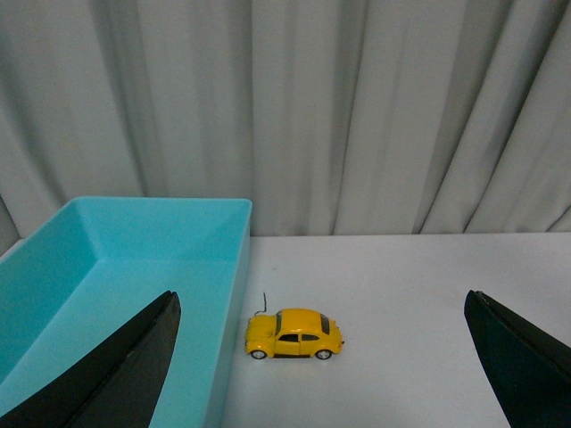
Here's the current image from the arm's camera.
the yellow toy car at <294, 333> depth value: 364 mm
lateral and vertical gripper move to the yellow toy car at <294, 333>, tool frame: 1 mm to the right, then 213 mm down
